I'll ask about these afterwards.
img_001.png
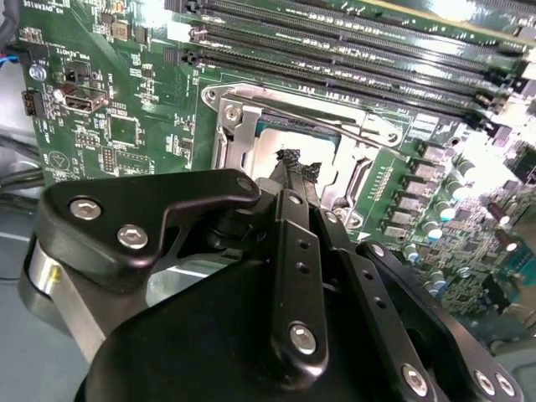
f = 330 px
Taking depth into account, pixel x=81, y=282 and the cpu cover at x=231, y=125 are 11.5 cm apart.
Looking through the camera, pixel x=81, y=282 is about 6.8 cm away.
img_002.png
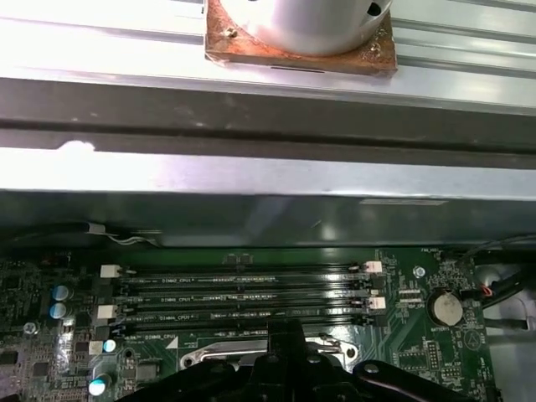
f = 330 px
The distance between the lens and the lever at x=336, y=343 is 19.5 cm.
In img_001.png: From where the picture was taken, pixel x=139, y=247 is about 7.0 cm away.
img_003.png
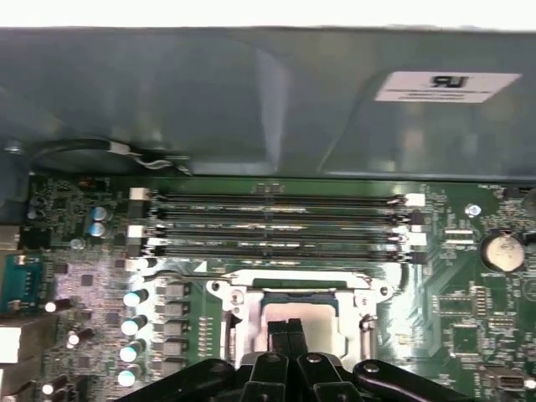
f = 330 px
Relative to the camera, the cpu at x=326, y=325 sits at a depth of 17.7 cm.
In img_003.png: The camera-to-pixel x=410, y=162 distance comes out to 16.1 cm.
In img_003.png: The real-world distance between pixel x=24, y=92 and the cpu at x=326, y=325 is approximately 16.4 cm.
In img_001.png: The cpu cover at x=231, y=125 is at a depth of 16.8 cm.
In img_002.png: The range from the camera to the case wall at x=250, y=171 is 5.7 cm.
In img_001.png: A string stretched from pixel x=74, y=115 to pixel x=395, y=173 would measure 17.6 cm.
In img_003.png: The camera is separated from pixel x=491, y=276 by 18.6 cm.
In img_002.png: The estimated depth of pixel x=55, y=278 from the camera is 18.2 cm.
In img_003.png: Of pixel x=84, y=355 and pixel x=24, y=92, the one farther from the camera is pixel x=84, y=355.
